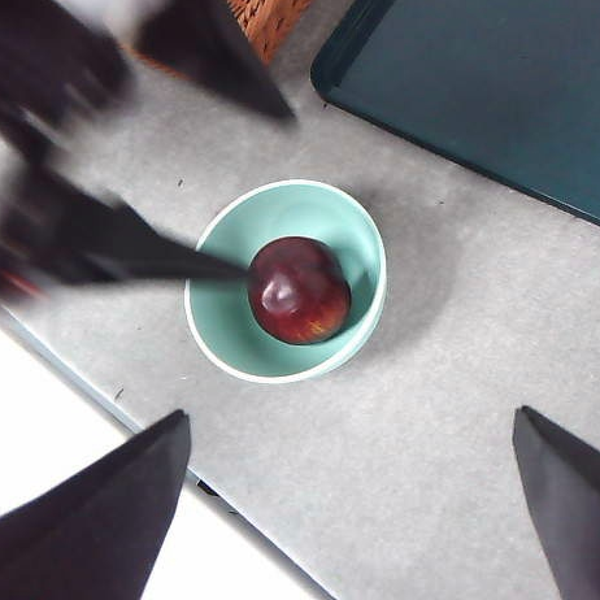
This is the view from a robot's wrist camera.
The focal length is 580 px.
Relative to where the jaws point in the wrist view, the dark tray at column 596, row 94 is 52 mm up.
Projected onto the approach axis, the distance from the fingertips to the dark red fruit at column 299, row 291 comes to 191 mm.
I can touch the basket at column 268, row 5 with my fingertips by moving 55 mm left, 104 mm up and 323 mm forward.
I need to move sideways to line up with the dark red fruit at column 299, row 291, and the move is 29 mm left.
For the fingertips to be even with the dark tray at column 596, row 94, the arm must advance 277 mm.
The along-axis distance from the fingertips to the teal bowl at column 311, row 209 works out to 243 mm.
